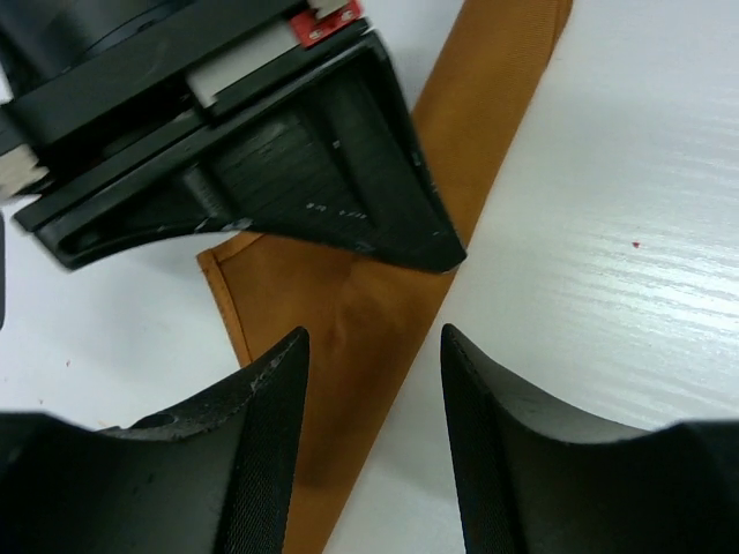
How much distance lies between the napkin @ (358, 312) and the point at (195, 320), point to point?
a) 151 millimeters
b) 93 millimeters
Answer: b
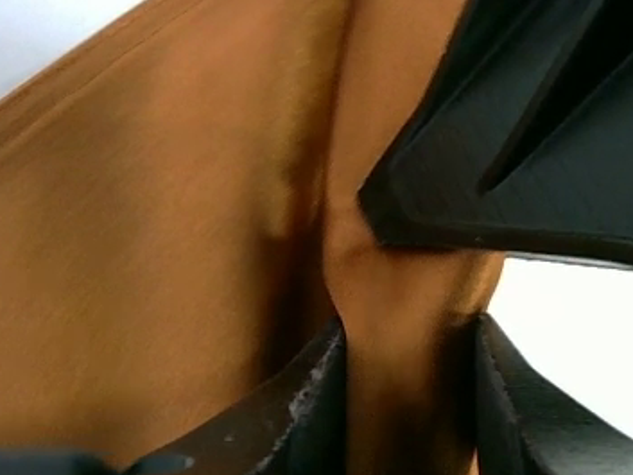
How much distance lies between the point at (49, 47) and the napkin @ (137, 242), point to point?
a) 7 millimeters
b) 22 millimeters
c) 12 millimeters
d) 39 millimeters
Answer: d
